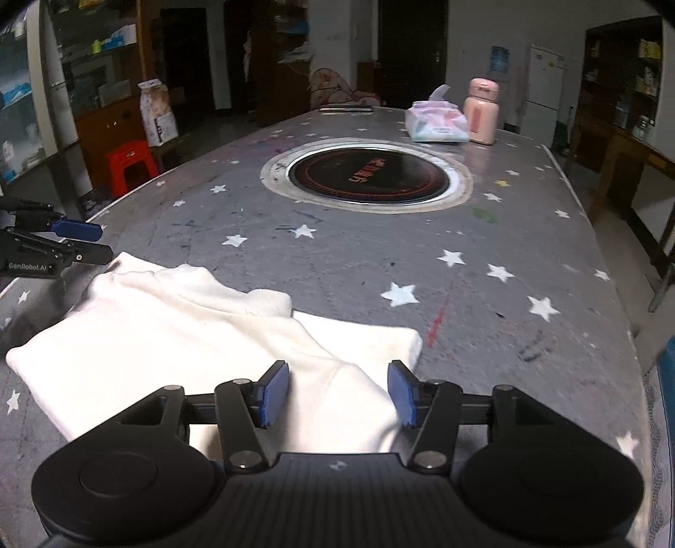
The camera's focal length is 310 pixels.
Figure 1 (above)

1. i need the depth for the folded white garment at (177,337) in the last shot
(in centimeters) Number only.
17.4
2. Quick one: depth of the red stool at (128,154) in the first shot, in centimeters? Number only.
148.0
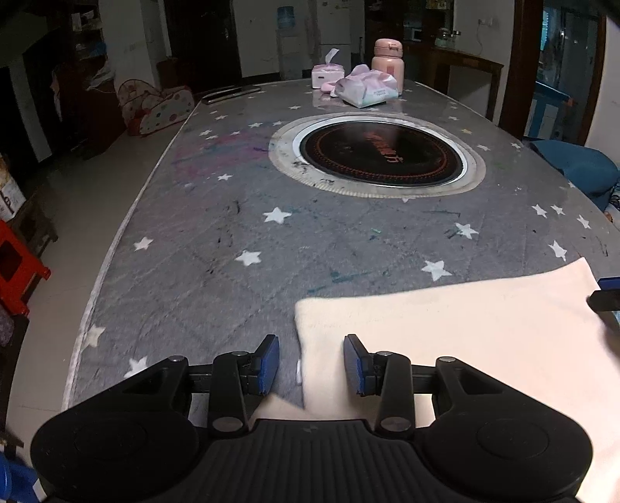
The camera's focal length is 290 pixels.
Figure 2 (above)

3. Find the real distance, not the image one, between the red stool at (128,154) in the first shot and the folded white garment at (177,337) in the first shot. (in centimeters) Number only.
197.3
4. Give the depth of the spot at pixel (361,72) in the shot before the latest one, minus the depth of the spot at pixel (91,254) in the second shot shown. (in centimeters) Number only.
221.3
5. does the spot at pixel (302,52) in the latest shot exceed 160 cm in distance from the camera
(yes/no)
yes
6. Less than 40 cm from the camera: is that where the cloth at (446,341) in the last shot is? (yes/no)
yes
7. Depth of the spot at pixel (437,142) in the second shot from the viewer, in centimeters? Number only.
39.8
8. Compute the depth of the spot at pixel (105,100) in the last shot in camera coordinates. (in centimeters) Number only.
236.0
